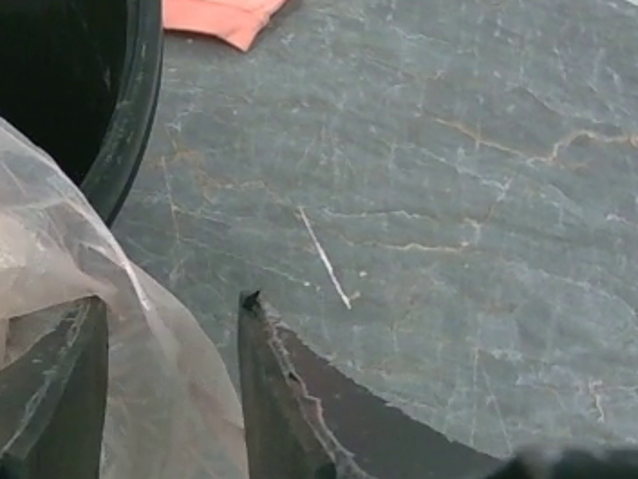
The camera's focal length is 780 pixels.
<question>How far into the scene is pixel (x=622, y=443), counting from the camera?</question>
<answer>about 46.3 centimeters</answer>
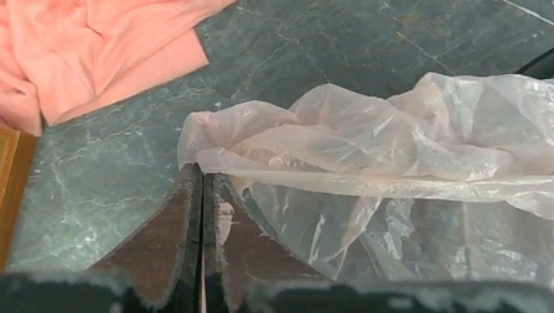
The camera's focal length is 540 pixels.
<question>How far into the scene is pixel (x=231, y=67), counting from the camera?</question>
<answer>about 41.0 centimeters</answer>
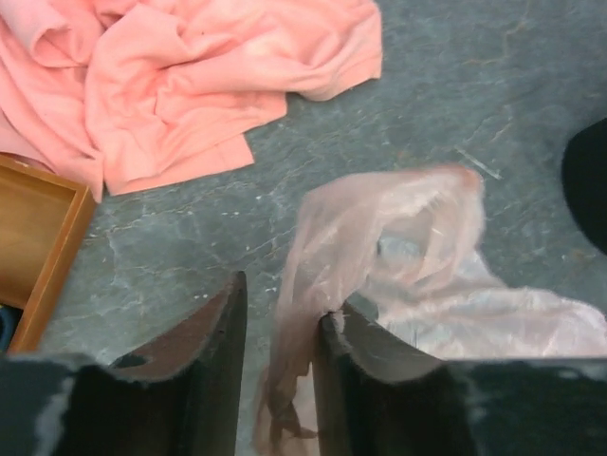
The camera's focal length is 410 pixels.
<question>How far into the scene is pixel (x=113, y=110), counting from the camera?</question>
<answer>about 32.1 centimeters</answer>
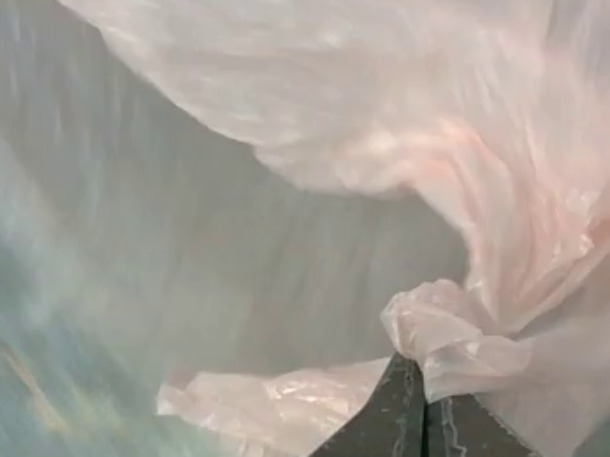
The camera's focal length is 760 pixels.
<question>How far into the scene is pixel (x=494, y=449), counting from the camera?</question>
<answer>about 8.8 centimeters</answer>
